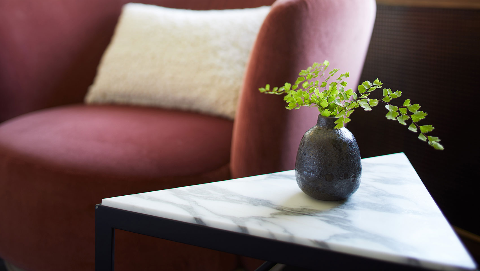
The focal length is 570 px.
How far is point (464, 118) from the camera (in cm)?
142.4
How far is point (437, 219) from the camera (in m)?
0.781
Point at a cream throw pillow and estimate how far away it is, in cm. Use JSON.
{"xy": [177, 59], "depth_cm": 153.9}
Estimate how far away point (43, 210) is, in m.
1.161
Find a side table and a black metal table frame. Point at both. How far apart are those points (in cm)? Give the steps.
Side table: pixel (296, 222), depth ≈ 77.7 cm
Black metal table frame: pixel (222, 242), depth ≈ 76.7 cm
Gap in the image plane ≈ 10.4 cm
Depth gap = 77.7 - 76.7 = 1.0 cm
Straight-line distance = √(gap in the image plane² + depth gap²) = √(10.4² + 1.0²) = 10.4 cm
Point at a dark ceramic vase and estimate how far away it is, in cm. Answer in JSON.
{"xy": [327, 161], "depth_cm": 81.3}
